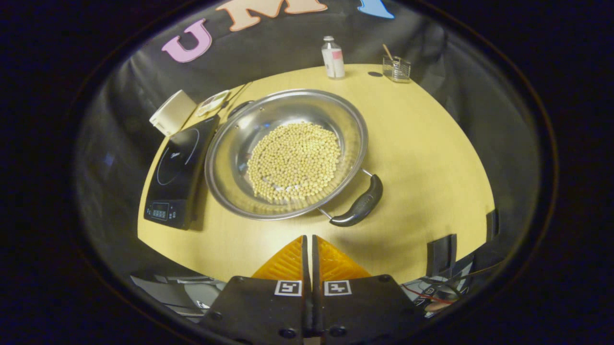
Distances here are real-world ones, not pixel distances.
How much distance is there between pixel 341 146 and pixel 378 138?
0.275 feet

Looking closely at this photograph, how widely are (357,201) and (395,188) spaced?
11.2cm

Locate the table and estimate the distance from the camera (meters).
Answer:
[422, 158], 0.237 meters

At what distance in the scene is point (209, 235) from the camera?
255mm

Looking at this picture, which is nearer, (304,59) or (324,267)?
(324,267)

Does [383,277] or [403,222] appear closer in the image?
[383,277]

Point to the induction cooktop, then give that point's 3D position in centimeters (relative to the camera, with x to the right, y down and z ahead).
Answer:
(175, 175), at (-32.4, -0.3, 27.5)

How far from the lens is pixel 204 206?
0.289 meters

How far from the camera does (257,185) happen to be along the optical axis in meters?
0.277

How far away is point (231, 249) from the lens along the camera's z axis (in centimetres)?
23.3

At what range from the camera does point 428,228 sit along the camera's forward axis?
180 millimetres

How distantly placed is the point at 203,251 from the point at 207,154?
235 millimetres

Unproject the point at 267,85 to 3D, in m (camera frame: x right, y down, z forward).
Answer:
(-0.152, -0.400, 0.484)

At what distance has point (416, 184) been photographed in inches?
8.65

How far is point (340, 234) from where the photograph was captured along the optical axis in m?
0.214

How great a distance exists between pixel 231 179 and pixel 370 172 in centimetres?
24.3

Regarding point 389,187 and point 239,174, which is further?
point 239,174

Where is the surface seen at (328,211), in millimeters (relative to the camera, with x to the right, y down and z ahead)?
(34, 63, 234)

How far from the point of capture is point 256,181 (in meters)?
0.280
